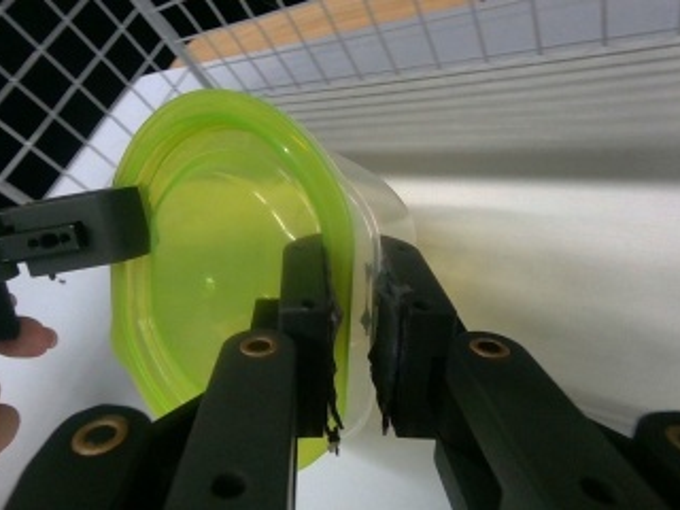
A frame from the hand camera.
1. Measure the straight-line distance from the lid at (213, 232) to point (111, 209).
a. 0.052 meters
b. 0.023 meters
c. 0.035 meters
c. 0.035 meters
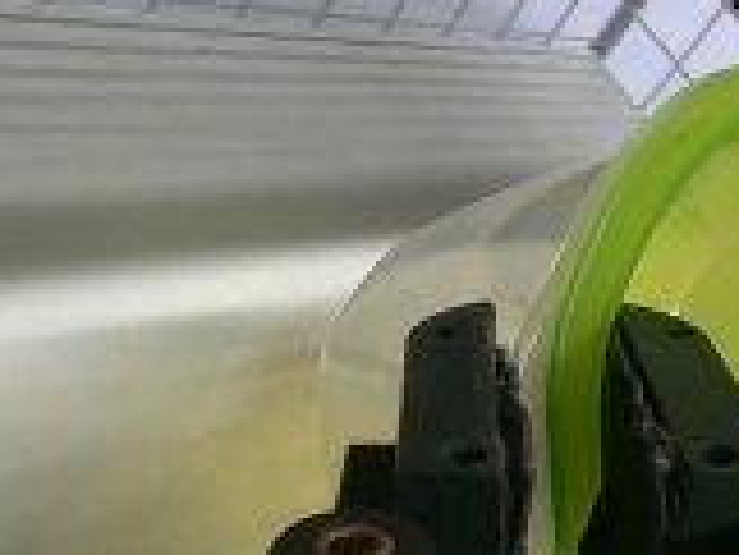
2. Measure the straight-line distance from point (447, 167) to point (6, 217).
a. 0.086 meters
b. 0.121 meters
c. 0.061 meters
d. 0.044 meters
b. 0.121 meters
